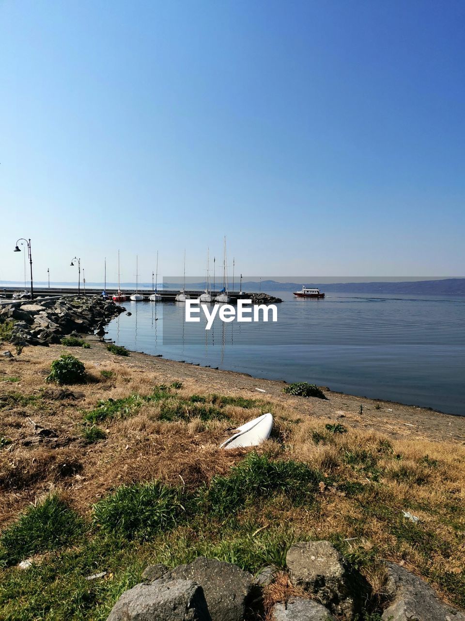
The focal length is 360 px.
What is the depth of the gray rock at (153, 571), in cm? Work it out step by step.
Endpoints: (141, 578), (168, 568)
Real span ≈ 30.9 cm
Apparent span = √((168 - 141)² + (578 - 568)²) = 29 px
Depth = focal length × real span / apparent span = 360 × 30.9 / 29 = 383.6 cm
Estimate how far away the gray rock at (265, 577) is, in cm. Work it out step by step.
Endpoints: (255, 576), (276, 576)
Real span ≈ 22.2 cm
Apparent span = 276 - 255 = 21 px
Depth = focal length × real span / apparent span = 360 × 22.2 / 21 = 380.6 cm
